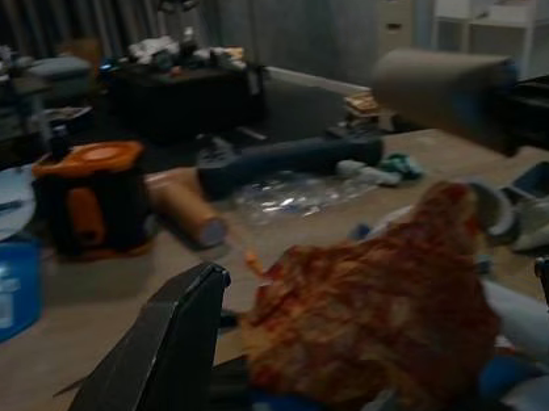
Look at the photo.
distance from camera to the wrapper located at <378, 317>? Report lengths in inches. A rough figure will do.
11

Any idea how far the spot at <495, 298> is from the wrapper located at <378, 317>? Report lengths in inches. A rough figure will do.
3

Would the spot at <353, 360> be farther from the viewpoint than the spot at <348, 183>? Answer yes or no.
no

At what distance from the camera does the spot at <414, 238> appear? Report lengths in inches. A rough figure will do.
12

